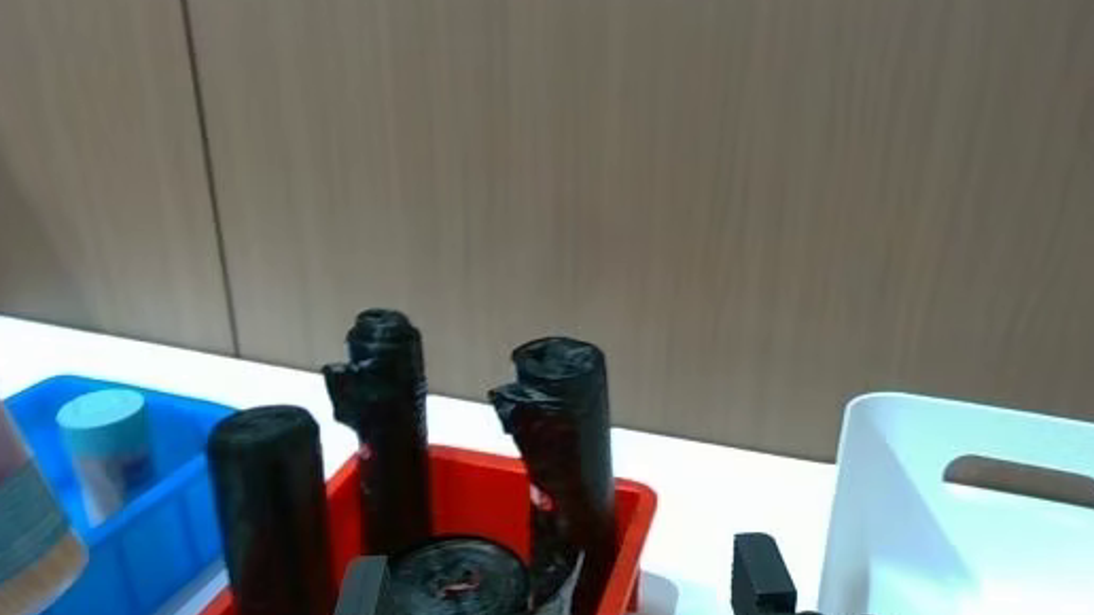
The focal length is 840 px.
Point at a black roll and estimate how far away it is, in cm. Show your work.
Location: (266, 446)
Edge pixels: (223, 538), (327, 526)
Span in pixels = sqrt((327 - 223)^2 + (538 - 526)^2) = 105 px
Physical span ≈ 4.0 cm
Distance from the camera = focal length * physical span / span in pixels = 840 * 4.0 / 105 = 32.0 cm
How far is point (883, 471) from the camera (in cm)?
47.2
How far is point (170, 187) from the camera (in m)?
0.720
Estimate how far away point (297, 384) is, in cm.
72.4
